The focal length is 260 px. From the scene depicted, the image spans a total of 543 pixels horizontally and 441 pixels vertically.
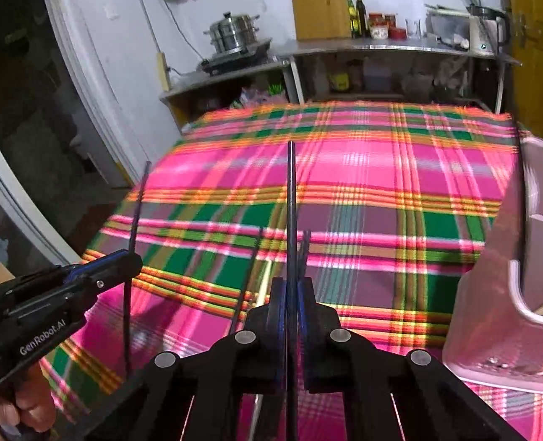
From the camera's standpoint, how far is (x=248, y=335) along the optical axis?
0.256 ft

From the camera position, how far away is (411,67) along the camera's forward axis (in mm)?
1095

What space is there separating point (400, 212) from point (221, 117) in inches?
19.03

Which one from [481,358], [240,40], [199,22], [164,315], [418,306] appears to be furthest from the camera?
[199,22]

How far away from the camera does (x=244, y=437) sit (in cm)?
14.0

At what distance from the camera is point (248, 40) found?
1.08 meters

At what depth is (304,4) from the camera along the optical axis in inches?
41.11

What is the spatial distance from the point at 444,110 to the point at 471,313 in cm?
42.3

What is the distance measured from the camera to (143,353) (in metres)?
0.21

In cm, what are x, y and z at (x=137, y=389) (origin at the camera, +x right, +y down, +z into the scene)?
(-3.9, 4.7, 5.4)

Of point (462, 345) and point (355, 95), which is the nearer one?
point (462, 345)

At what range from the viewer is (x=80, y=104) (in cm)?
129.1

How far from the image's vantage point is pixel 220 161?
416mm

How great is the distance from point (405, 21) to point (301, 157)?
1331 mm

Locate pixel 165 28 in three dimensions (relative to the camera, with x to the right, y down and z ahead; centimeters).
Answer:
(-63.1, -110.4, 109.8)

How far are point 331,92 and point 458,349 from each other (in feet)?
4.78

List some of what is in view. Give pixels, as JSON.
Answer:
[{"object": "pink divided utensil holder", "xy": [542, 321]}]

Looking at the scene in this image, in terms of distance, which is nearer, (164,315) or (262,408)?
(262,408)
